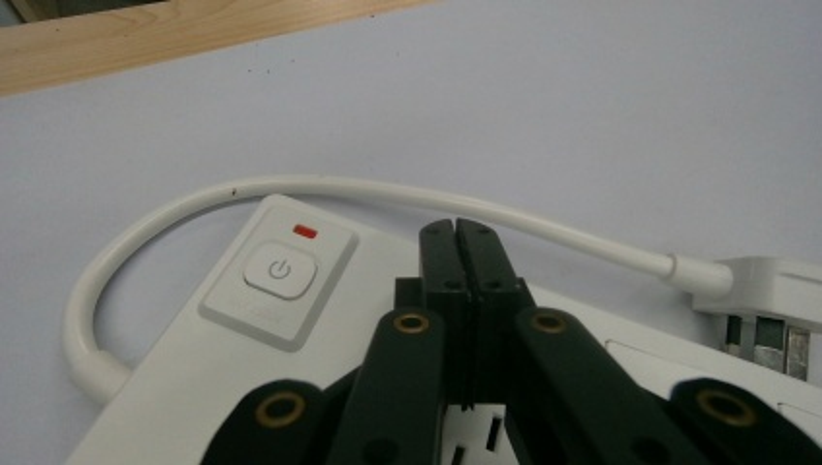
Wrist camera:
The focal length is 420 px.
Q1. If you pan a magnifier upward starting at the photo's bottom edge, which of the power strip or the red indicator does it pass over first?
A1. the power strip

Q2. Suppose the image were accidentally flipped top-to-bottom. On which side of centre would the power strip then be, left or right?
A2. left

Q3. Which side of the power strip would you tap to send it away from the middle of the picture, right or left?
A3. right

